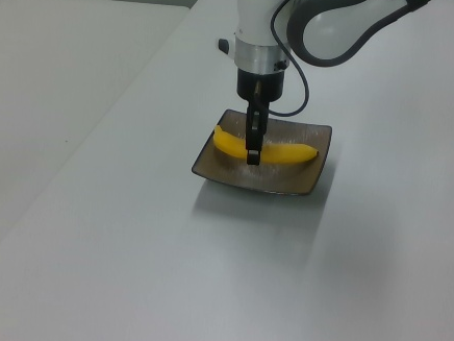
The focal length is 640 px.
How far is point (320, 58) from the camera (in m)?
0.850
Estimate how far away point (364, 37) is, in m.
0.835
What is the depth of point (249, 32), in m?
0.944
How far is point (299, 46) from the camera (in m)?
0.854
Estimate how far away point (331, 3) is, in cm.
82.0
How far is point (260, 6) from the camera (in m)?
0.911
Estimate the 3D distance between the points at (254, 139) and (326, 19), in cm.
25.9
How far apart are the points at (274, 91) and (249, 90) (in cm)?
3.9
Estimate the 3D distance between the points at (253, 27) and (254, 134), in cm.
17.0
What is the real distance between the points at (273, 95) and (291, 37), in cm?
15.4
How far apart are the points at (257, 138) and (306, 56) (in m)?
0.193
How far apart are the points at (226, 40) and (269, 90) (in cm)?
10.6
